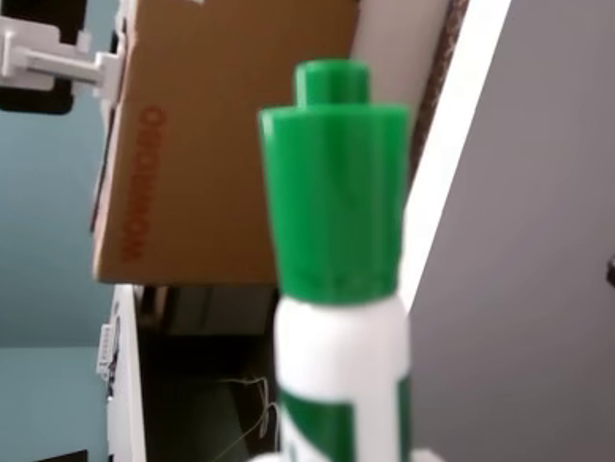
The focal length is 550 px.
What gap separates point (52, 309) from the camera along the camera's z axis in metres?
2.69

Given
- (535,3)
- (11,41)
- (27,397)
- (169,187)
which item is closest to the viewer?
(535,3)

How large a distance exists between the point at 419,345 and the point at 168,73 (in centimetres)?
37.1

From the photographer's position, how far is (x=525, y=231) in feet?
1.01

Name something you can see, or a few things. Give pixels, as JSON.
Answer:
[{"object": "green marker", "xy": [337, 331]}]

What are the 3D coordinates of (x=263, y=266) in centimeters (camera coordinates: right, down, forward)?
(-5.5, 4.4, 70.2)

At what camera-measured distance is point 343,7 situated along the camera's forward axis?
0.60 m

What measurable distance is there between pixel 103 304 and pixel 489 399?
266.9 centimetres

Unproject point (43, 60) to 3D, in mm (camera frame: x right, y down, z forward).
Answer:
(-249, -162, 541)

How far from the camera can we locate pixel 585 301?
26.4 cm

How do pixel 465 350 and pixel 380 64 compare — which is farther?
pixel 380 64

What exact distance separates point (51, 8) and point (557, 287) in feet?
1.75

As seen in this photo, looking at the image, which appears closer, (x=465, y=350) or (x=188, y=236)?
(x=465, y=350)

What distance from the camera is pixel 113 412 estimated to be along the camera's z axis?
238.1 centimetres

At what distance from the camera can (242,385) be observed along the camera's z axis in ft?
9.43

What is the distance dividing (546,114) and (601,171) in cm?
5.4

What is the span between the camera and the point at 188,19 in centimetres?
55.3

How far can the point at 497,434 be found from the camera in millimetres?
317
